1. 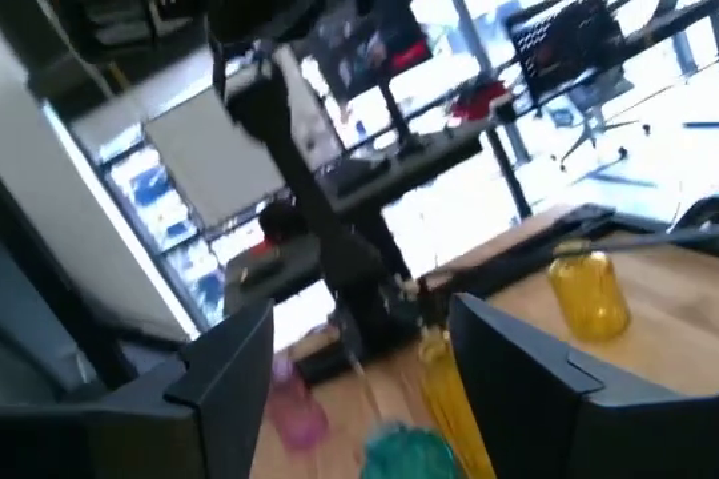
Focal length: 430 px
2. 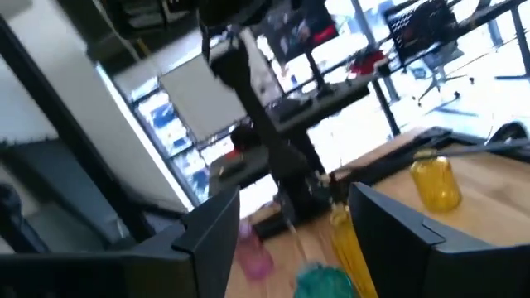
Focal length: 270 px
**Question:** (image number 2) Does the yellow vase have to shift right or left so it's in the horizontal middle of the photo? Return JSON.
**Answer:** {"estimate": "left"}

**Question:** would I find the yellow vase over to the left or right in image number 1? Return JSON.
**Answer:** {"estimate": "right"}

